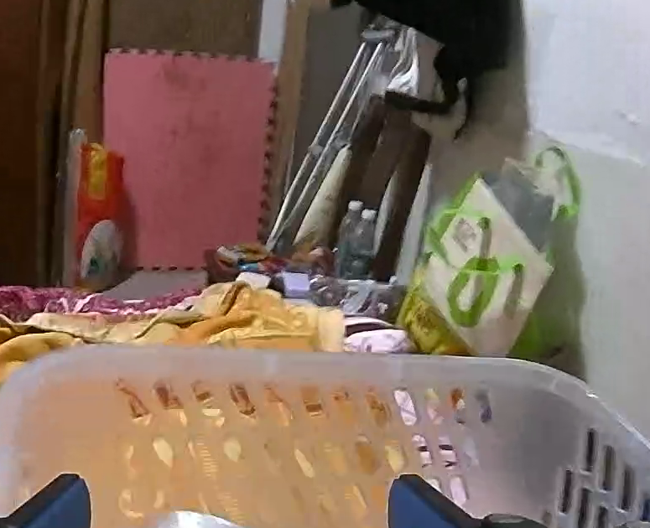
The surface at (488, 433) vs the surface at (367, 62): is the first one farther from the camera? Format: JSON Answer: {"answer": false}
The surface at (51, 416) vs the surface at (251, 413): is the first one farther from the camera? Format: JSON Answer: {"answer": false}
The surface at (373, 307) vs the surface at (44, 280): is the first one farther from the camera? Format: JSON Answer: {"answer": false}
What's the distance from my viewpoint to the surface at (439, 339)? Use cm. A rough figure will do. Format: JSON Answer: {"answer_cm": 113}
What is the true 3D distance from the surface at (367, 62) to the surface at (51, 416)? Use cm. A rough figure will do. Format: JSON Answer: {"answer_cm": 167}
